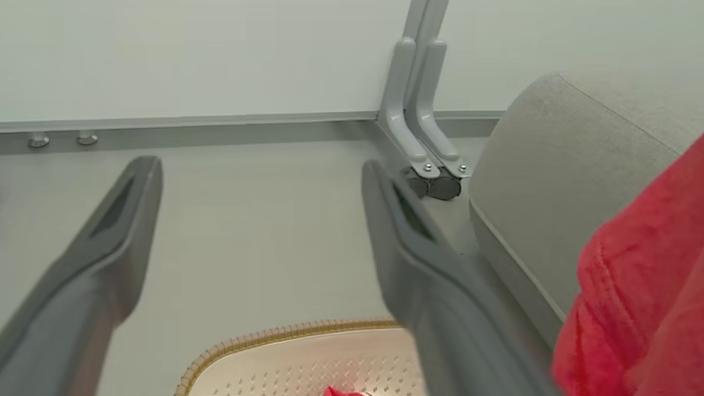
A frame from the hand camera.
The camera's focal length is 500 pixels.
The distance between the camera and point (x=195, y=183) comes out to 859 mm.
The camera is separated from point (x=567, y=118) by 632 mm.
Relative to the camera, point (x=467, y=299) sits at a depth of 77 mm.
Point (x=467, y=299) and point (x=638, y=29) sit about 1263 mm from each other.
In camera coordinates, point (x=370, y=373) has a depth of 557 mm.
The distance from the camera to point (x=277, y=113) is 947 mm.
The distance from point (x=195, y=183) to point (x=208, y=336) is 316 mm.
Measured from the camera, the farther of point (x=638, y=29) and point (x=208, y=336) is point (x=638, y=29).
